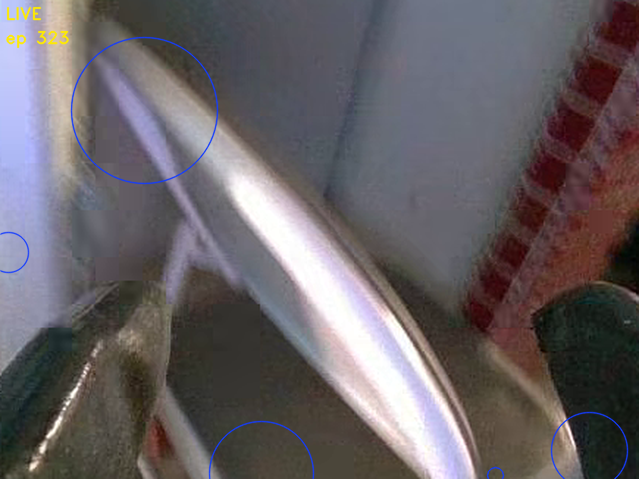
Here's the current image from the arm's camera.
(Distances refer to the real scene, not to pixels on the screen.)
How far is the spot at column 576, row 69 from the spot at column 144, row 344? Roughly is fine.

Straight line: 62 cm.

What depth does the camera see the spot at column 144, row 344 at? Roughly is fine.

Approximately 9 cm.

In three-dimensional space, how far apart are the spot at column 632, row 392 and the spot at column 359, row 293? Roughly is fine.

~17 cm

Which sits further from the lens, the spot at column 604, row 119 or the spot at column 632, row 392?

The spot at column 604, row 119 sits farther back.

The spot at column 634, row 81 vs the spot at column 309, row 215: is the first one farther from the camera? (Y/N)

Y

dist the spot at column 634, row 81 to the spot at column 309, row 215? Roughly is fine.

Roughly 44 cm in a straight line.

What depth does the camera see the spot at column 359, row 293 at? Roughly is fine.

Roughly 25 cm.

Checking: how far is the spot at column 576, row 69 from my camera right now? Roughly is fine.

I'd estimate 61 cm.

